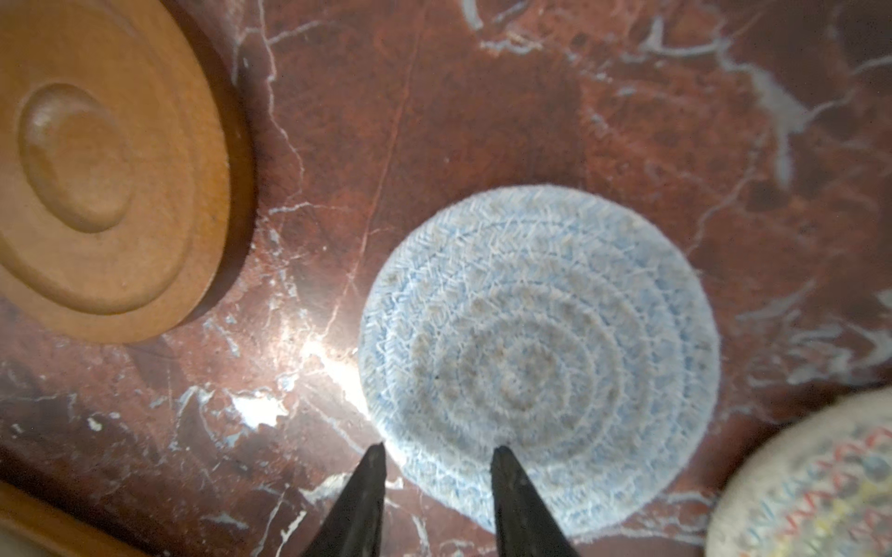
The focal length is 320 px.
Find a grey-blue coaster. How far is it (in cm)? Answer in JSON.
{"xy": [540, 356], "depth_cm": 9.3}
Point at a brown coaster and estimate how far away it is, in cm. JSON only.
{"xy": [96, 159], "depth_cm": 9.7}
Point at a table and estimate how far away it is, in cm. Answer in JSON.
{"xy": [482, 96], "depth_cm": 8.5}
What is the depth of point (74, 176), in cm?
9.9
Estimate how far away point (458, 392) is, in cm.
9.9
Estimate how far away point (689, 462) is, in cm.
10.0
